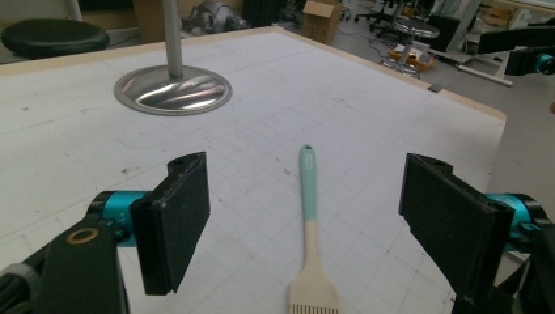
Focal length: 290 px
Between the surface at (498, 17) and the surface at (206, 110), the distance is 4.2 meters.
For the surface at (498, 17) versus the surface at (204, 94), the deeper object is the surface at (498, 17).
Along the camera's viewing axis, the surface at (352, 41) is 3.1 meters out.
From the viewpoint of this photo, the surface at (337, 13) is 2.8 meters away.
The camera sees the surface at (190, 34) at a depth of 2.4 meters.
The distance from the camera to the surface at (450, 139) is 0.4 meters.
